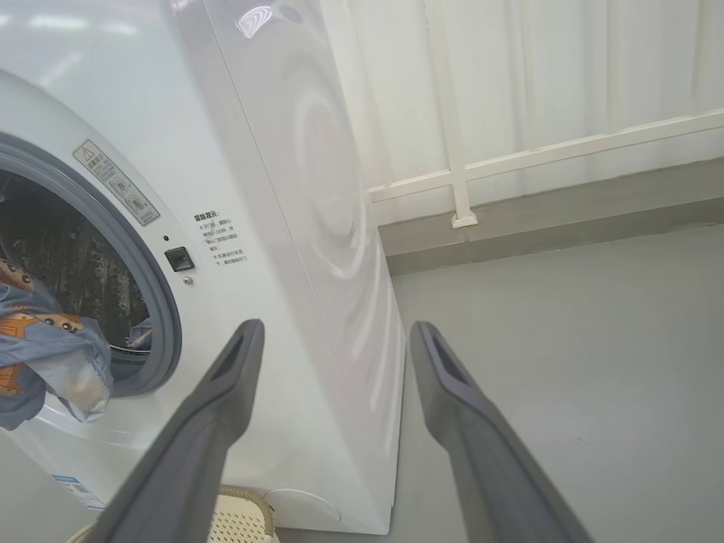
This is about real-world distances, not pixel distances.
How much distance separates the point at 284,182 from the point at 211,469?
31.4 centimetres

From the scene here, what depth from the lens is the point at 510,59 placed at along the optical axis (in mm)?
1074

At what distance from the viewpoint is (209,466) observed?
0.07 meters

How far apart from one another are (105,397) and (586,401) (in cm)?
70.8

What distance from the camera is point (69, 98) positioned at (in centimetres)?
25.9

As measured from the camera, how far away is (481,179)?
129.0 cm

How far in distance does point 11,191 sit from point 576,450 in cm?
89.4

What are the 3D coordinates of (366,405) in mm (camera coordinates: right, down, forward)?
(6, 178, 483)

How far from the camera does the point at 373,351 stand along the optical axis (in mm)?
570

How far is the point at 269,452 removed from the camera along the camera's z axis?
1.407ft

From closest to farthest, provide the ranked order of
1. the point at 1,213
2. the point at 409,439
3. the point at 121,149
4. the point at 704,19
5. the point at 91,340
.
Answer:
the point at 121,149, the point at 91,340, the point at 1,213, the point at 409,439, the point at 704,19

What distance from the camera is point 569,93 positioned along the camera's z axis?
1091 millimetres

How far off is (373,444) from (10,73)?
1.733 ft

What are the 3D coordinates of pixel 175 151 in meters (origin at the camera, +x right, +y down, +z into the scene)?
(-0.136, -0.088, 0.267)

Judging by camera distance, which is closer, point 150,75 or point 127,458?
point 150,75

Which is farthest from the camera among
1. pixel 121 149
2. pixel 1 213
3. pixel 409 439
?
pixel 409 439

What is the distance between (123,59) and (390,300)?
601 millimetres

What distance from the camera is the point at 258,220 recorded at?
0.964 feet

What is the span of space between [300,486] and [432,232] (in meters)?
0.94

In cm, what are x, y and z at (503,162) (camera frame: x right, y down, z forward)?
(41.5, -31.8, 116.1)

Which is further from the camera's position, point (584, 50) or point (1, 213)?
point (584, 50)

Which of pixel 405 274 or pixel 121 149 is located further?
pixel 405 274

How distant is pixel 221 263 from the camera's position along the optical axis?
30.7cm
